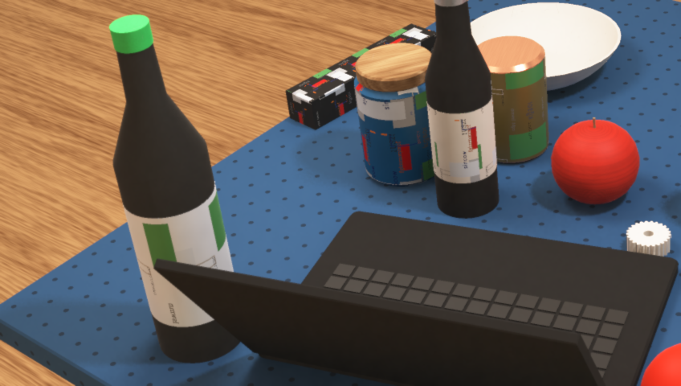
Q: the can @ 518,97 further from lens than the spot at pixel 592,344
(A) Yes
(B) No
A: (A) Yes
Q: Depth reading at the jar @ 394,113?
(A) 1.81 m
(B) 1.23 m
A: (B) 1.23 m
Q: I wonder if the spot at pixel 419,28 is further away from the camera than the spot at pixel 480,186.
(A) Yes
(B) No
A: (A) Yes
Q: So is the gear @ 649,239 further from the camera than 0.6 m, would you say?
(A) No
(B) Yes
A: (B) Yes
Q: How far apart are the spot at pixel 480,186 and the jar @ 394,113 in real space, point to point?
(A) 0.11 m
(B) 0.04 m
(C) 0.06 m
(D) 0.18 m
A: (A) 0.11 m
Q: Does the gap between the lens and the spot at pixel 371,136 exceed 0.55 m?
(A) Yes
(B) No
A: (A) Yes
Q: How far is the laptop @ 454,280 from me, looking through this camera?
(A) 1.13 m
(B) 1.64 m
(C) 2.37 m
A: (A) 1.13 m
